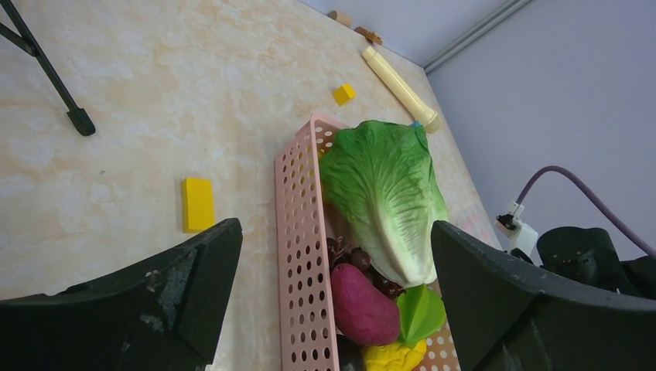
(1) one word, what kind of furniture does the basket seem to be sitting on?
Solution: table
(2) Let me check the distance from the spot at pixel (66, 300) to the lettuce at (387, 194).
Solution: Somewhere around 11.2 in.
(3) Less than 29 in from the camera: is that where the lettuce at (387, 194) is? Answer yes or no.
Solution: yes
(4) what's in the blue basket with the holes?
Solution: the basket is pink, not blue; it holds toy-like produce
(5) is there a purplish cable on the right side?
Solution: yes, a curved one
